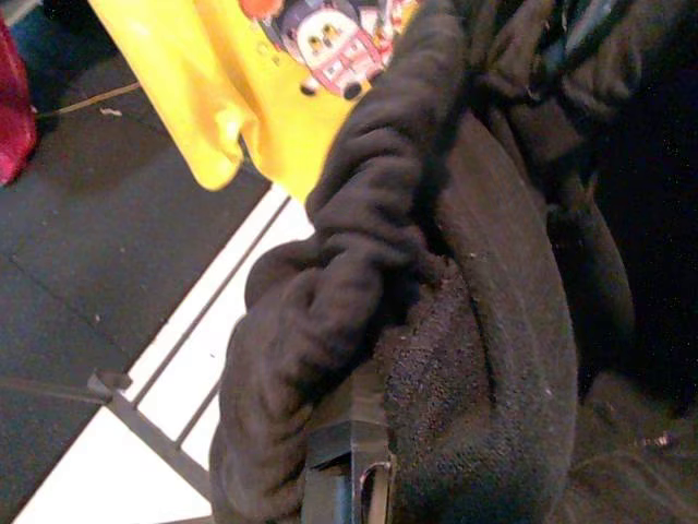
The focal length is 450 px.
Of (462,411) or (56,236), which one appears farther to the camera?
(56,236)

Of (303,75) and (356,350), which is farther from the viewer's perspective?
(303,75)

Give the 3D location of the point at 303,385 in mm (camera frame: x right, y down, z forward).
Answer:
(-9, 24, 86)

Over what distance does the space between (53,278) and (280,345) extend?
1.096m

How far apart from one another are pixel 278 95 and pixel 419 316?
354 mm

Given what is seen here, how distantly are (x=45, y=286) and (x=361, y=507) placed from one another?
1.127 metres

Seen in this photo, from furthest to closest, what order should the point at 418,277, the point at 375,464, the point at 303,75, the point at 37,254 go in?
the point at 37,254 > the point at 303,75 > the point at 418,277 > the point at 375,464

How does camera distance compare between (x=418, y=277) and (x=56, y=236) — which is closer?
(x=418, y=277)

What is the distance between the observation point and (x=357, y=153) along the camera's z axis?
96 millimetres

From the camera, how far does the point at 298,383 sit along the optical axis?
8.6 cm

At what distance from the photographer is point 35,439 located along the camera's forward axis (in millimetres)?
835

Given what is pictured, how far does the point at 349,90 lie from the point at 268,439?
38.4 cm

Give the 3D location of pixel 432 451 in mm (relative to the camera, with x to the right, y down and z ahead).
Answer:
(16, 38, 90)

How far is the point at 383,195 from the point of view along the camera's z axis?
9.1 centimetres

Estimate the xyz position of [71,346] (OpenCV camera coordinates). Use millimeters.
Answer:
(-570, 172, 902)

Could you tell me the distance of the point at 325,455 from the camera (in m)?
0.073

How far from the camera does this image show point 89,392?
83.9 centimetres

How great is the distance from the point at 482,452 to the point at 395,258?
4.3 centimetres

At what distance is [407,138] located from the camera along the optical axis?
0.097 metres

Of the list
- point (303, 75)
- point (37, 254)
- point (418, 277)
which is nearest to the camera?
point (418, 277)

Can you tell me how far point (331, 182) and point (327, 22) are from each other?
1.075 feet

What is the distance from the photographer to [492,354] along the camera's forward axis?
9.3 centimetres

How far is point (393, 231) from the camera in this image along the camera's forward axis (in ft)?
0.304
